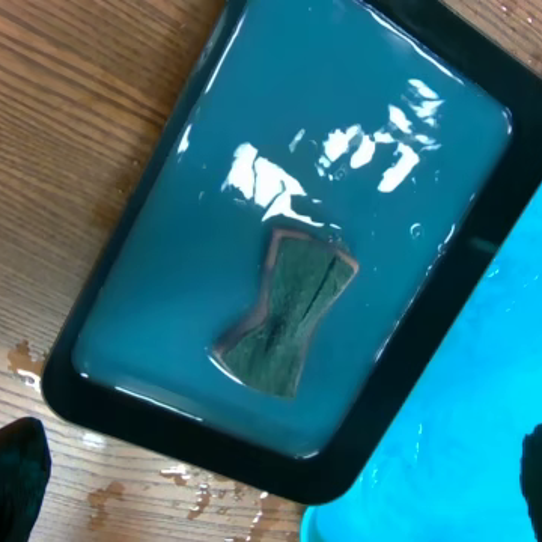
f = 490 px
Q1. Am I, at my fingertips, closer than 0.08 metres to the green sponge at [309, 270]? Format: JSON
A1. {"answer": false}

